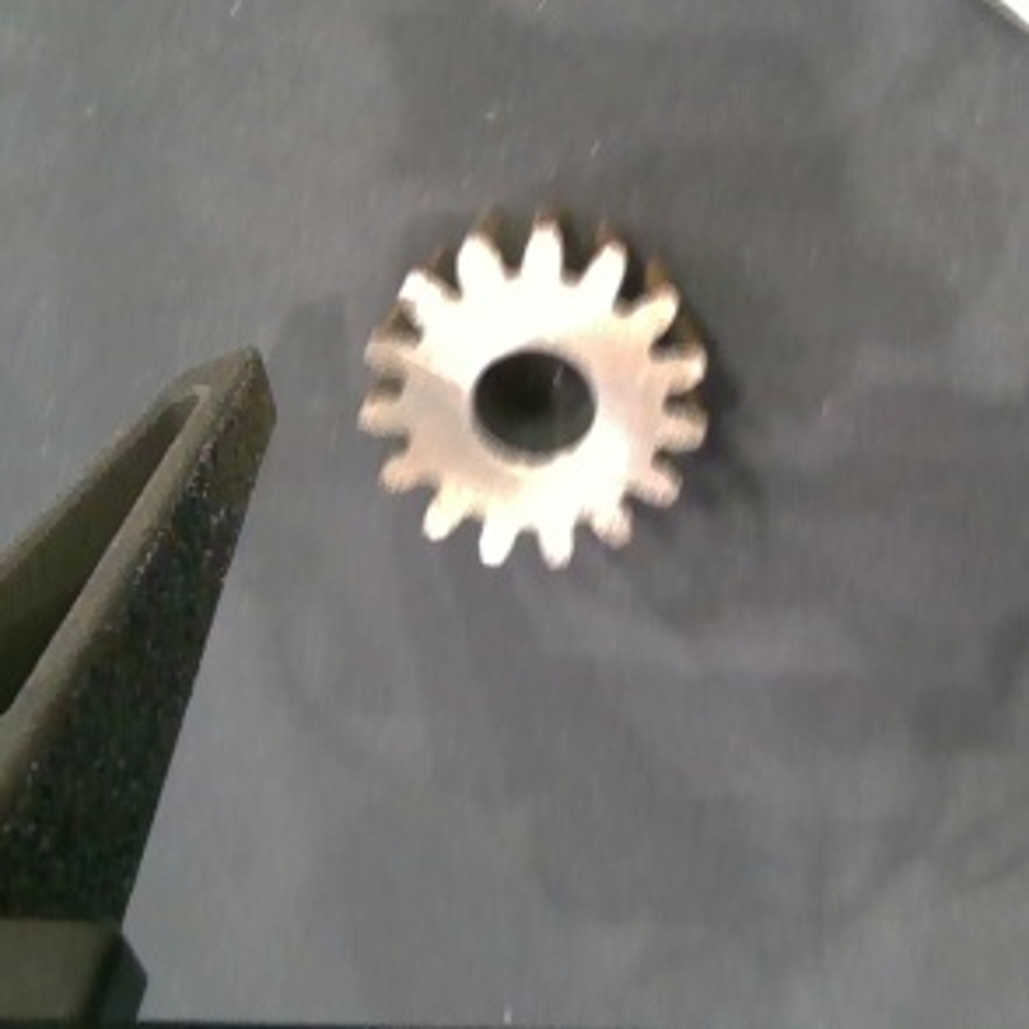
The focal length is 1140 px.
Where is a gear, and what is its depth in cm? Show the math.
Pixel: (540, 365)
Opposite edges: (385, 325), (664, 456)
Span in the image = sqrt((664 - 385)^2 + (456 - 325)^2) = 308 px
Physical span ≈ 3.8 cm
Distance = focal length * physical span / span in the image = 1140 * 3.8 / 308 = 14.1 cm
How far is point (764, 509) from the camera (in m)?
0.172
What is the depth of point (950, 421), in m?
0.168
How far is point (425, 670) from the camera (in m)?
0.178
